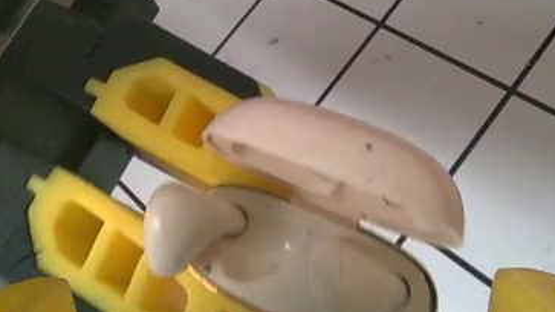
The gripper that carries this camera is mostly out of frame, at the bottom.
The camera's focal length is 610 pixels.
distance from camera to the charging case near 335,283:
110 mm.
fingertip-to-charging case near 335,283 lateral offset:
11 mm to the right.
